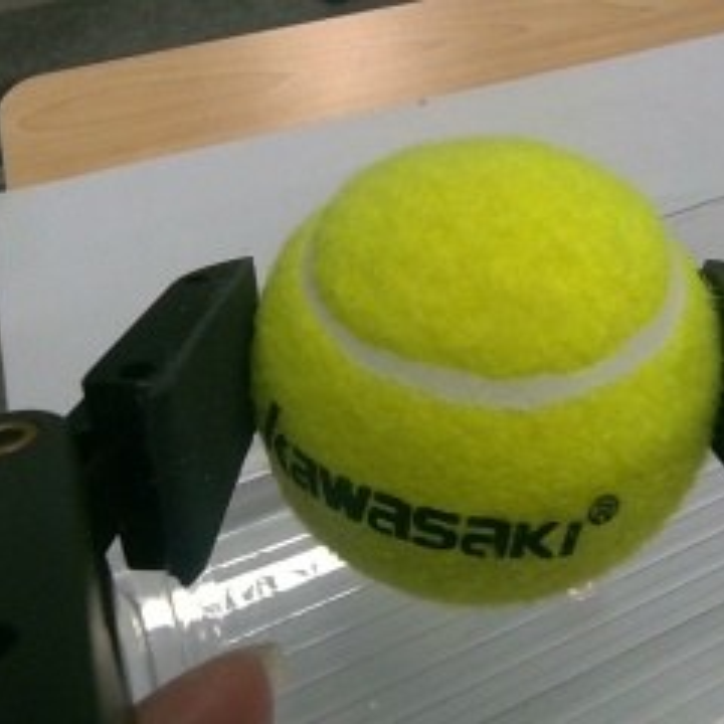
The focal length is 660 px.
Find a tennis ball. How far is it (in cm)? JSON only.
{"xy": [484, 345], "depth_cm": 8.1}
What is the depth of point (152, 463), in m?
0.077
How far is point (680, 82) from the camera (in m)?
0.339
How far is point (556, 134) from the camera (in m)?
0.317
